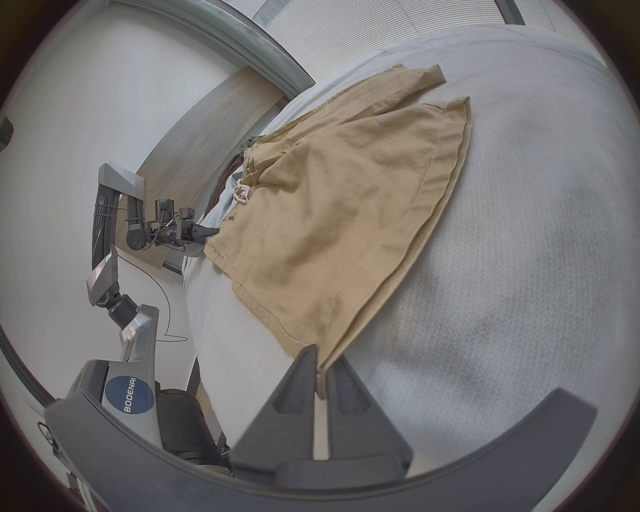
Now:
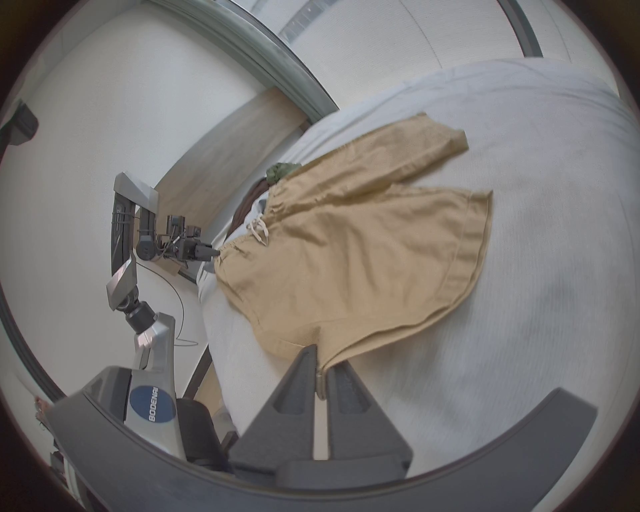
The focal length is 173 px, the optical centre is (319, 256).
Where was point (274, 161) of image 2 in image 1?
[248, 138]
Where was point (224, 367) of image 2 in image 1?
[201, 349]
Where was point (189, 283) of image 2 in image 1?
[175, 275]
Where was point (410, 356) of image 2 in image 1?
[401, 300]
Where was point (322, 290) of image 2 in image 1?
[287, 238]
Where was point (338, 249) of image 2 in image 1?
[304, 192]
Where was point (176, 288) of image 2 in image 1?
[163, 283]
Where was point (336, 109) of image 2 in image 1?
[313, 84]
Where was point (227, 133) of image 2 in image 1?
[201, 117]
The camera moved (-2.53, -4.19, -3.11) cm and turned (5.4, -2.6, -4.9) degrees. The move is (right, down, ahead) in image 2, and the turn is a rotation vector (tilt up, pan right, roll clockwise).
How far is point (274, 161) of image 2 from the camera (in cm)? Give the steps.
Same point in image 1: (248, 138)
Lens distortion: too large to triangulate
Estimated depth ≈ 113.7 cm
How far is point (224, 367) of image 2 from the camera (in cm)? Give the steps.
Same point in image 1: (201, 349)
Lens distortion: too large to triangulate
Estimated depth ≈ 25.2 cm
